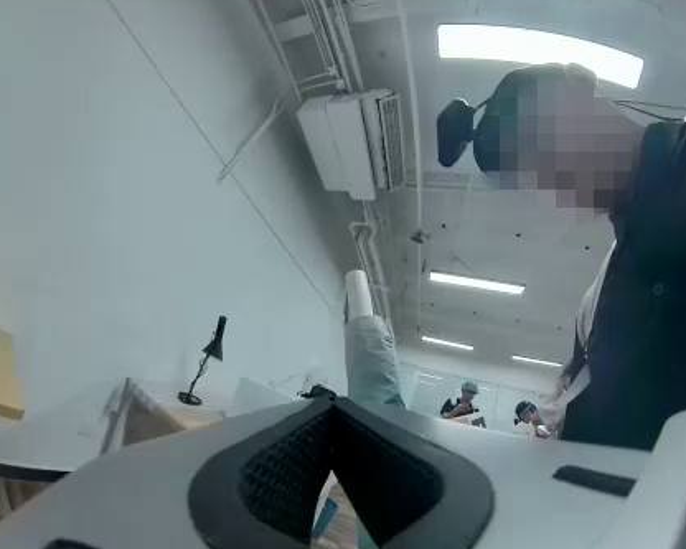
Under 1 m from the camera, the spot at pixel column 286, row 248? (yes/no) No.
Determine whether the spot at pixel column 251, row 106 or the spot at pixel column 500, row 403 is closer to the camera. The spot at pixel column 251, row 106.
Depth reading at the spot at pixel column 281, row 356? 2.47 m.
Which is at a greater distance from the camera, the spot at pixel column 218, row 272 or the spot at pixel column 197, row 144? The spot at pixel column 218, row 272.
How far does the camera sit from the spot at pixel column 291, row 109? 1.85 m.
